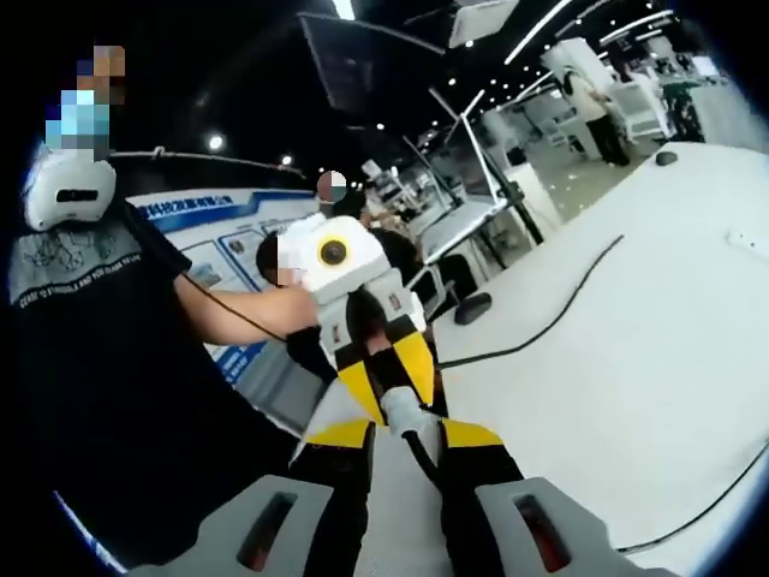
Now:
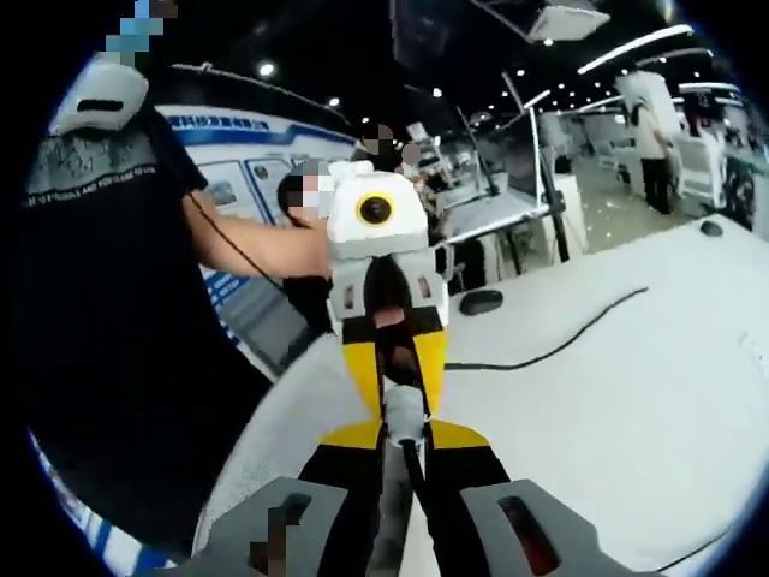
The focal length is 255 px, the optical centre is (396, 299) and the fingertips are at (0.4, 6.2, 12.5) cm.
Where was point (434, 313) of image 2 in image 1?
[407, 319]
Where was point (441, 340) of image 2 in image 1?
[420, 340]
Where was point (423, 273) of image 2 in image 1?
[392, 291]
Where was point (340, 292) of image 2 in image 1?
[328, 332]
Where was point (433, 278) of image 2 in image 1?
[401, 292]
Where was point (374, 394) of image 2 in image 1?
[374, 405]
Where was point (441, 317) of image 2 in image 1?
[414, 321]
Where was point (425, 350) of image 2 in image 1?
[406, 352]
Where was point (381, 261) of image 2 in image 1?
[355, 294]
